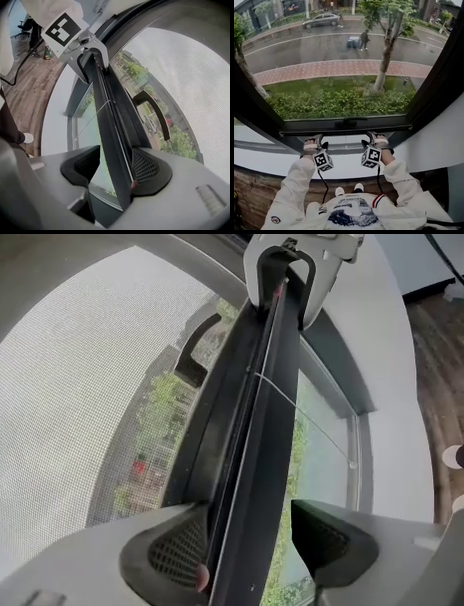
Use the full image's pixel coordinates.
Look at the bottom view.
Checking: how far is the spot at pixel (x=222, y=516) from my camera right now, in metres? 0.09 m
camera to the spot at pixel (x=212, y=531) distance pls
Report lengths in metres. 0.08 m
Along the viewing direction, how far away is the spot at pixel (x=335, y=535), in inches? 2 in
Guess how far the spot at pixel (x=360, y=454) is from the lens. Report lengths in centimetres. 64 cm
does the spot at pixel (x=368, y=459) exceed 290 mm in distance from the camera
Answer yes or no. Yes
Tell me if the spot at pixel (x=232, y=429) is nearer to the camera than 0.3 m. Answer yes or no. Yes
